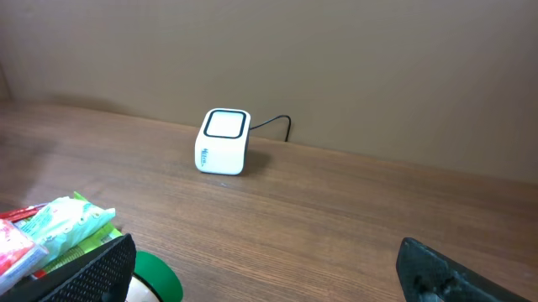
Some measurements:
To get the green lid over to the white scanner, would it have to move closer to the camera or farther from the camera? Farther
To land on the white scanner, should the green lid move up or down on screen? Up
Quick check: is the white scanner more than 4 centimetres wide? Yes
